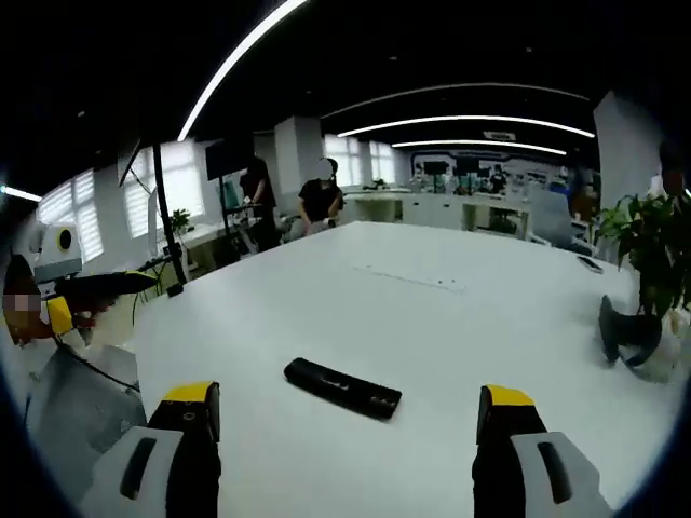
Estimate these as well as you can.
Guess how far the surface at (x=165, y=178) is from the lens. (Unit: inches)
Around 100.1 in.

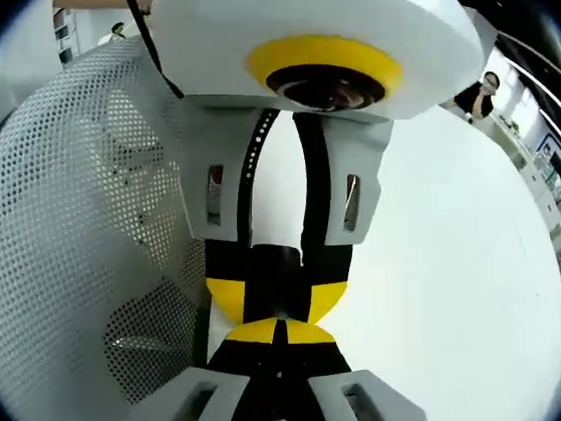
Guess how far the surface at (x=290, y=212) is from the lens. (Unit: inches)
Around 7.5 in.

